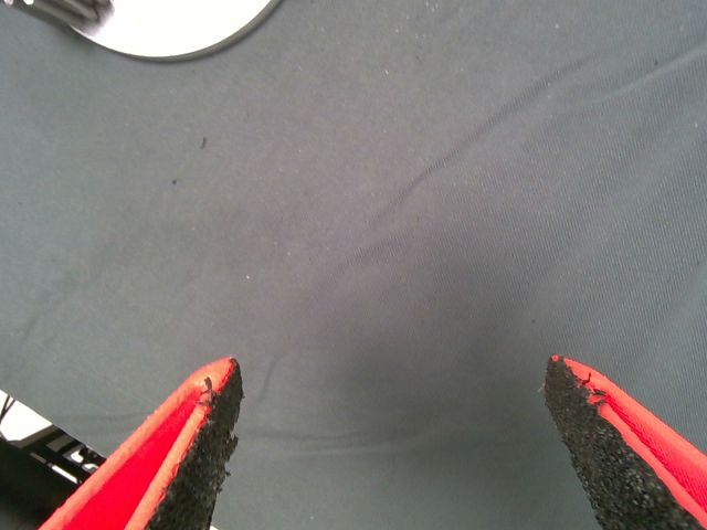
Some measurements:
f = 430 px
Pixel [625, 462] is 5 inches above the table.
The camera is 8 inches above the table.
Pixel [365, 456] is 0 inches above the table.
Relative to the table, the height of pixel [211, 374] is 5 inches.
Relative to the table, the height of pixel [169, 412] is 5 inches.
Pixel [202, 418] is 5 inches above the table.
